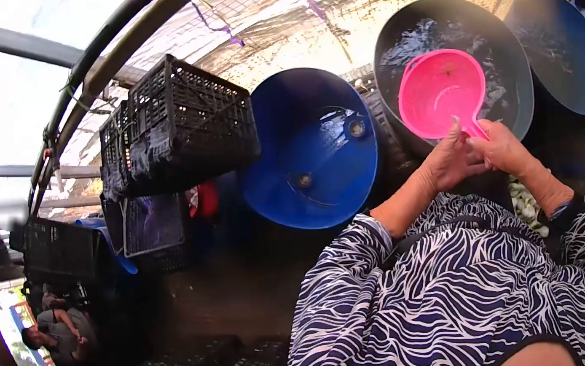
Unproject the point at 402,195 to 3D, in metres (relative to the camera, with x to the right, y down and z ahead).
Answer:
(0.170, 0.022, 0.377)

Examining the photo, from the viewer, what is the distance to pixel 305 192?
51.20 inches

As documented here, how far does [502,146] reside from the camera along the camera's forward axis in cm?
27.9

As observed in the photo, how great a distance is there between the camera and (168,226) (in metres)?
1.14

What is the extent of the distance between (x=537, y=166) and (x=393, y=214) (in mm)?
235

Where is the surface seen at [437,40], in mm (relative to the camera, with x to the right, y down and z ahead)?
(545, -545, 761)

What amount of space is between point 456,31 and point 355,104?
0.62 meters

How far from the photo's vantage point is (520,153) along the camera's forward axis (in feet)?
0.84

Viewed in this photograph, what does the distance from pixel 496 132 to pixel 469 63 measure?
0.549 ft

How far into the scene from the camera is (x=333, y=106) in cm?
125.2

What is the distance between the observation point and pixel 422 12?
0.73 m

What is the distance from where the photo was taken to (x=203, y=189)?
1.28m

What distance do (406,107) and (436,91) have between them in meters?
0.09

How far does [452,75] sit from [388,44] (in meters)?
0.47

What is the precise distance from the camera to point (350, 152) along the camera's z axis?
1220 mm

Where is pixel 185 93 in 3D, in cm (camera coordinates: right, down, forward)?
(-31.4, -24.5, 66.2)

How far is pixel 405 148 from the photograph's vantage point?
113.6cm
